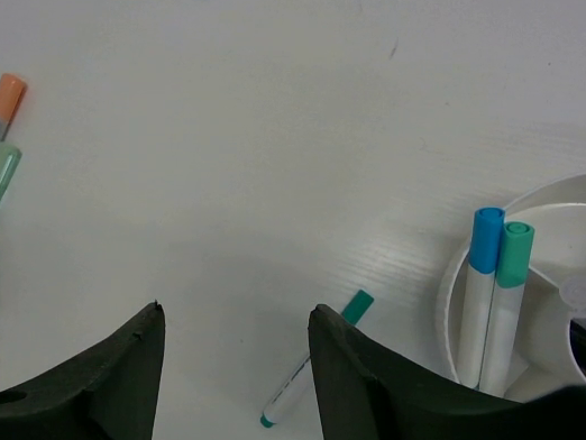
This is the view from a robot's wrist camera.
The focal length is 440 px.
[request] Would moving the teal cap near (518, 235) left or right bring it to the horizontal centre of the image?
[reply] left
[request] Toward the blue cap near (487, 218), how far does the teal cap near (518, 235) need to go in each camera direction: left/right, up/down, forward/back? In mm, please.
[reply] 10mm to the left, 8mm up, 6mm forward
